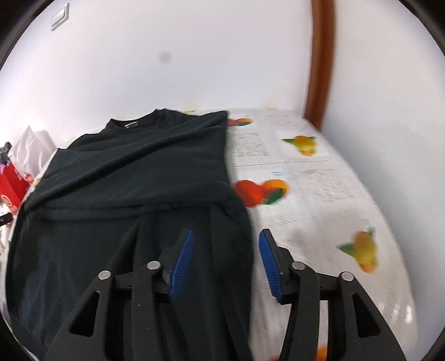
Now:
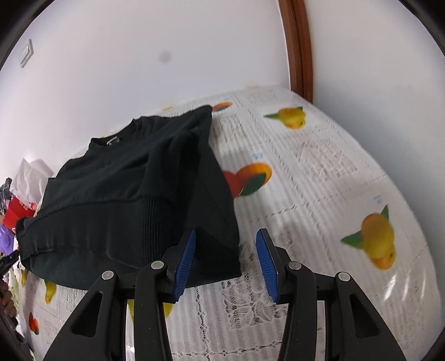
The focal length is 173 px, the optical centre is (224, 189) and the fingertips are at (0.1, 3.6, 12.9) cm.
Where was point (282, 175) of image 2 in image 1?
[295, 193]
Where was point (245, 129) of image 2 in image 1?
[266, 148]
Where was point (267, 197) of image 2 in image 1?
[280, 208]
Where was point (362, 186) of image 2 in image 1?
[356, 210]
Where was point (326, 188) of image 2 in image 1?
[328, 208]
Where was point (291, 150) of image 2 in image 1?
[303, 173]
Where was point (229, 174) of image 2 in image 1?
[253, 184]
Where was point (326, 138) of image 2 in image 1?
[332, 168]
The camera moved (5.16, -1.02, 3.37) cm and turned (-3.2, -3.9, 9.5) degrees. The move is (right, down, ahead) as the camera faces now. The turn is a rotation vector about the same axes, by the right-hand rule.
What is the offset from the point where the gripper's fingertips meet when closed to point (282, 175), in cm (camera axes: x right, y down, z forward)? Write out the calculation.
Same point in image 1: (295, 193)
Lens distortion: too large to triangulate
Depth by eye ≈ 20.3 cm
Right of the camera ≈ 7.1 cm
Down from the camera ≈ -1.6 cm
From the fingertips = (right, down, depth) - fingertips = (7.1, -1.6, 20.3) - (0.1, 3.6, 12.9) = (7.0, -5.2, 7.4) cm
Between the fingers? no
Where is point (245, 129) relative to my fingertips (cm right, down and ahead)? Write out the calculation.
Same point in image 1: (266, 148)
Lens distortion: small
With the camera's turn undone = (266, 148) rotated by (3.2, 3.9, -9.5) degrees = (271, 129)
Parallax in x = 271 - 245 = 26 px
Pixels from centre = 271 - 224 = 47 px
Depth = (focal length · move right - pixels from centre · move ahead) / parallax = (173 · 5.16 - 47 · 3.37) / 26 = (892.68 - 158.39) / 26 = 734.29 / 26 = 28.2 cm
Right of the camera ≈ 3.5 cm
Down from the camera ≈ -10.3 cm
From the fingertips = (right, down, depth) - fingertips = (3.5, -10.3, 28.2) - (0.1, 3.6, 12.9) = (3.4, -13.9, 15.3) cm
Between the fingers? no
